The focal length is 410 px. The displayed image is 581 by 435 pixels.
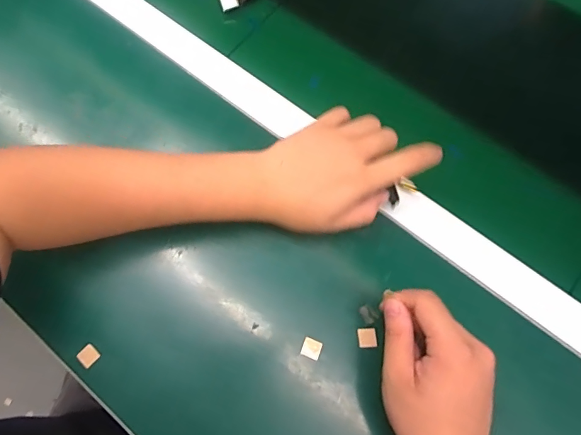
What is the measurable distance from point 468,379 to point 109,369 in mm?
283

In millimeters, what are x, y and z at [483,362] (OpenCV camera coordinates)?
(128, 99, 304)

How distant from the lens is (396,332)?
1.065 ft

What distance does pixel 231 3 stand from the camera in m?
0.456

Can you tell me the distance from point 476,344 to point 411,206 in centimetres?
13.7

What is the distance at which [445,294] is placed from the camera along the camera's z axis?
409mm

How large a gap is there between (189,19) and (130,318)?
751mm

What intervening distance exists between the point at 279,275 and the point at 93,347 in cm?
18.4

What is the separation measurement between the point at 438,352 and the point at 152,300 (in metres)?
0.237

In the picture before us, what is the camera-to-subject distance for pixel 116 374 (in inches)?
13.46

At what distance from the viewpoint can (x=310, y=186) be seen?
0.343 metres

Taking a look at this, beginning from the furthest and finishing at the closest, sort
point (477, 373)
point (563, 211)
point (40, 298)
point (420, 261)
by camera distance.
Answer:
point (563, 211)
point (420, 261)
point (40, 298)
point (477, 373)

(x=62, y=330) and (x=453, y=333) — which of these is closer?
(x=453, y=333)

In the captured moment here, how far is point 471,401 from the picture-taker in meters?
0.301

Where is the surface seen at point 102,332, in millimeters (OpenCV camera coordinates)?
(-172, 105, 349)

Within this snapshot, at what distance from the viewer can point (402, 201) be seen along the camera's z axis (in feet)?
1.315

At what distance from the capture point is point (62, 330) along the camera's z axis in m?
0.342

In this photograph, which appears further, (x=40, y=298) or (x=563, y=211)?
(x=563, y=211)

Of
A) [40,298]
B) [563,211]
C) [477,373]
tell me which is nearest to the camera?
[477,373]

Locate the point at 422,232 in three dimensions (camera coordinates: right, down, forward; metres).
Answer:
(0.119, 0.014, 0.407)

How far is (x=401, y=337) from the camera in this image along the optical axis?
32.3cm

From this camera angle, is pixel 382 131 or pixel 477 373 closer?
pixel 477 373
